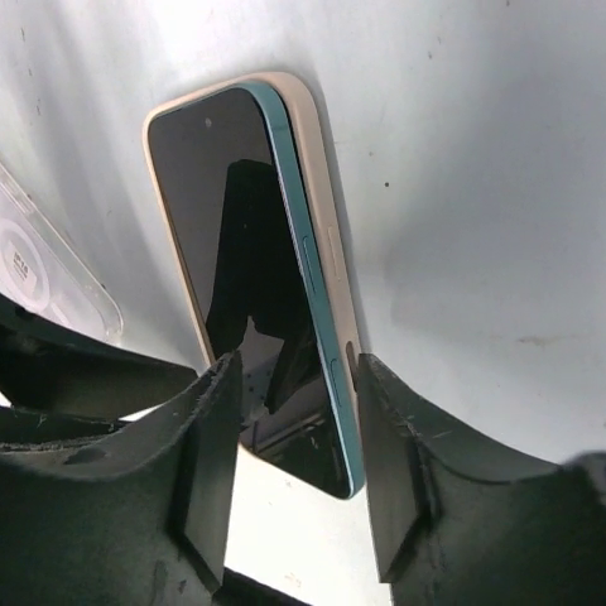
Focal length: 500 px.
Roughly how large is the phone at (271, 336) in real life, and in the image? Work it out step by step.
Actual size ≈ 14.6 cm
Edges: (221, 83), (300, 477)
Size in the image = √((300 - 221)² + (477 - 83)²) = 402 px
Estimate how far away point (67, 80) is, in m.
0.213
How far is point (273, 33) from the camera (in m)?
0.147
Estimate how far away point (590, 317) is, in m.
0.126
